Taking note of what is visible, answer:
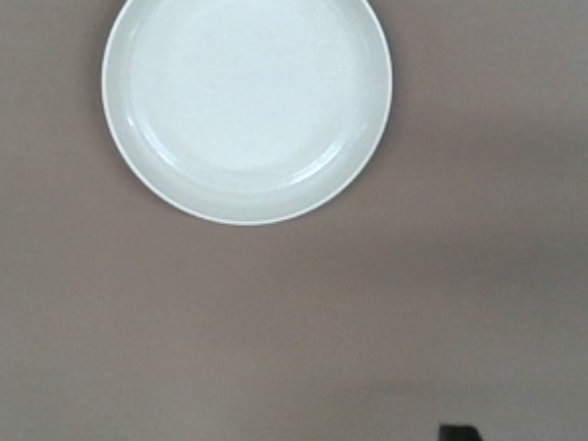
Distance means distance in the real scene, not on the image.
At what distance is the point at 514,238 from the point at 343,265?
13.4 centimetres

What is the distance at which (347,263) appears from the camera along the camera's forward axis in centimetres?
59.2

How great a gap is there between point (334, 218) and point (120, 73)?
0.19 meters

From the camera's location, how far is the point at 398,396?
25.23 inches

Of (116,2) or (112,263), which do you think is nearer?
(116,2)

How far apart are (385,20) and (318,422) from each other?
0.33m

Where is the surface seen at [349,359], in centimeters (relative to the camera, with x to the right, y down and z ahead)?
(4.5, 11.2, 62.5)

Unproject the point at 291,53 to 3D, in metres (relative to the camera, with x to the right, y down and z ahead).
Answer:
(-0.002, -0.117, 0.525)

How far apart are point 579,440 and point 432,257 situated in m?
0.22

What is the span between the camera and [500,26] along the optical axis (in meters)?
0.53

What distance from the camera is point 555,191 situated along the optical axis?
0.58 meters

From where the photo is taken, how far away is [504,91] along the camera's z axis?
0.55 metres

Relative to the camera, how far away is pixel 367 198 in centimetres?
57.4

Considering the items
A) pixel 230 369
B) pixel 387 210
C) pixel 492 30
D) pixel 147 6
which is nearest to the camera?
pixel 147 6

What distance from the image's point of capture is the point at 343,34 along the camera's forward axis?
51.8cm

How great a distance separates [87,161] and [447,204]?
271 millimetres

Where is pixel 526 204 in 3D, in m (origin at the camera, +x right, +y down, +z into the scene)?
(0.177, -0.013, 0.585)

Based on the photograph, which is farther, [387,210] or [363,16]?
[387,210]

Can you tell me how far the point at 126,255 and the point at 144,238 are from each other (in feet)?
0.07

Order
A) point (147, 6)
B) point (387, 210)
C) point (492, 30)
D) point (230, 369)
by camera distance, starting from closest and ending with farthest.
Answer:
point (147, 6), point (492, 30), point (387, 210), point (230, 369)

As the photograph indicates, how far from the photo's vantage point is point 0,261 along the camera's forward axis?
57.4cm

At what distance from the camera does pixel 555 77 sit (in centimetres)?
54.9

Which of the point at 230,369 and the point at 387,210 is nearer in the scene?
the point at 387,210
